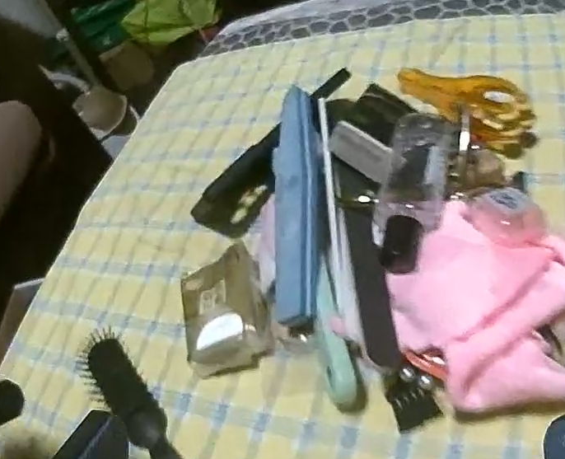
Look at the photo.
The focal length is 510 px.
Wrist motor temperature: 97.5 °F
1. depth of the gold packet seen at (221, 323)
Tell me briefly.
About 29.8 centimetres.
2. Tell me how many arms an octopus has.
An octopus has eight arms.
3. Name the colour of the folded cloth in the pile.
Light pink
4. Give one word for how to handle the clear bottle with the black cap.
Gently
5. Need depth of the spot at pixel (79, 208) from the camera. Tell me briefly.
Roughly 100.6 centimetres.
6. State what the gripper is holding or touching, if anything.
The gripper does not appear to be holding anything.
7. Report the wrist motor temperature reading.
The wrist motor temperature is 97.5 °F.
